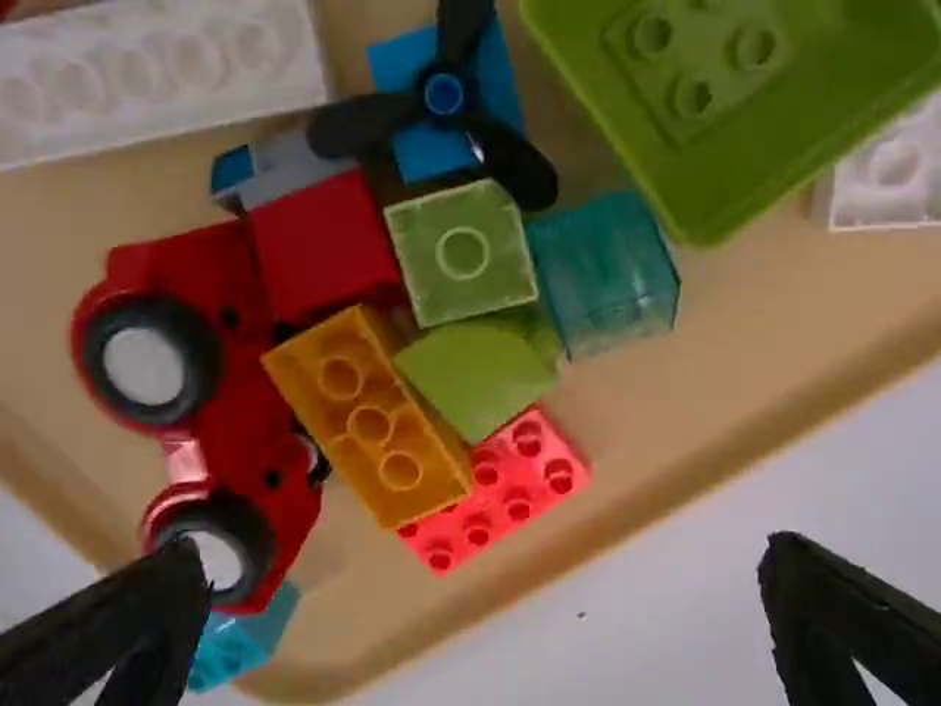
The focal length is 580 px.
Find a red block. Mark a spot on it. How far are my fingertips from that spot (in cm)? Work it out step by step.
Where the fingertips would meet: at (486, 567), depth ≈ 9.5 cm
Red block: at (527, 469), depth ≈ 18.0 cm
Forward = object depth - fingertip depth = 18.0 - 9.5 = 8.5 cm
Right of the fingertips ≈ 1.3 cm
Down from the fingertips ≈ 0.0 cm
Total distance = √(forward² + right² + down²) = √(8.5² + 1.3² + 0.0²) = 8.6 cm
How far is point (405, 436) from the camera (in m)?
0.166
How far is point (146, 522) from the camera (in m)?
0.137
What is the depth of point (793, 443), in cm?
17.8
